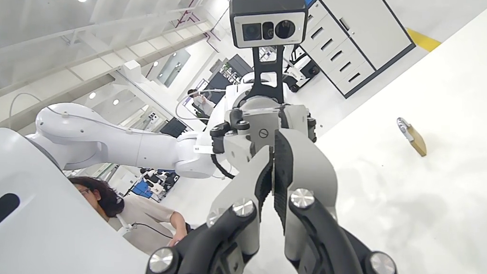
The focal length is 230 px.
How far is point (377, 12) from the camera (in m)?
1.90
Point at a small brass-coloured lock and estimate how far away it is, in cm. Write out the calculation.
Position in the image: (413, 137)
Edge pixels: (398, 117), (426, 153)
Apparent size = √((426 - 398)² + (153 - 117)²) = 46 px
Real size ≈ 6.8 cm
Depth = focal length · real size / apparent size = 230 · 6.8 / 46 = 34.0 cm
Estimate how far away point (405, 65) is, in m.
1.97
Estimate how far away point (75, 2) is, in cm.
349.7
